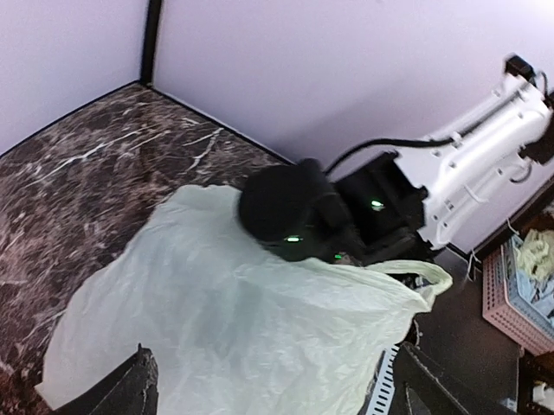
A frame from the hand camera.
i need the depth for point (151, 30)
Use a full sentence. -> From where the picture was taken, point (151, 30) is about 0.643 m away.
How far is point (275, 15) from me, looking through this camera? Use a full sentence. -> Point (275, 15) is at a depth of 0.525 m.
Need the camera-distance difference: point (80, 72) minus point (291, 196). Use a full sentence. -> The depth of point (80, 72) exceeds that of point (291, 196) by 0.340 m.
Assess if point (39, 303) is at a larger distance from the camera than point (323, 235). -> yes
quick q: point (485, 266) under 1.5 m from the cam? -> yes
How far apart are point (485, 266) and point (80, 72) in real space, point to point? Use a full sentence. -> Between point (485, 266) and point (80, 72), the distance is 1.087 m.
